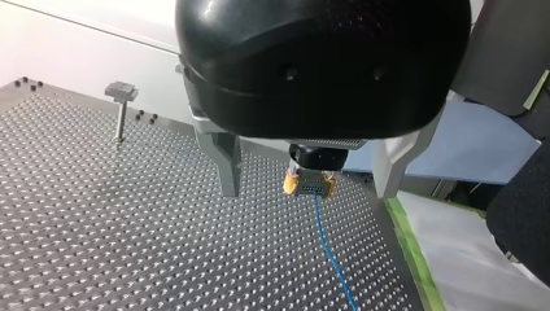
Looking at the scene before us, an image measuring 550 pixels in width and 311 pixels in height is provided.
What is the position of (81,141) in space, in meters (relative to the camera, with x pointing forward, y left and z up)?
(0.691, 0.346, 0.045)

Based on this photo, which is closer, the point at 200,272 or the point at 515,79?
the point at 200,272

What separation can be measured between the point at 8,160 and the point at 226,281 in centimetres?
37.7

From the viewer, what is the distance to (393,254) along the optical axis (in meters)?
0.695

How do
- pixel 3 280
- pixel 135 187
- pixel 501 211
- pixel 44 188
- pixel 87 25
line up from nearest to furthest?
1. pixel 3 280
2. pixel 44 188
3. pixel 135 187
4. pixel 501 211
5. pixel 87 25

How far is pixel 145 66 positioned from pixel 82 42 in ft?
0.633

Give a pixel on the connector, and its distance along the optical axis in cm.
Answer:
[311, 185], 51.3 cm

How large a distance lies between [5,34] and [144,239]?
1.008 metres

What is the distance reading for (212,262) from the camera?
1.763 ft

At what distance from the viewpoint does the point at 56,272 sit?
445 millimetres

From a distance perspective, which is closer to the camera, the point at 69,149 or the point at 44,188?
the point at 44,188

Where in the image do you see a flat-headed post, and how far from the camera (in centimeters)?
[122,110], 70.5 centimeters

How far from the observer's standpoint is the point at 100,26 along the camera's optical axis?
3.957ft

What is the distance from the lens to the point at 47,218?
0.512 meters

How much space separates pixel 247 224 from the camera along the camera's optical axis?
63.5 centimetres

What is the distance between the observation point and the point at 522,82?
4.120 feet

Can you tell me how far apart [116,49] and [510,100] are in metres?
1.273

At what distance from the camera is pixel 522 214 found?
897 millimetres

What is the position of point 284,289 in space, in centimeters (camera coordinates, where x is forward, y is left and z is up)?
(53.5, -0.7, -16.6)
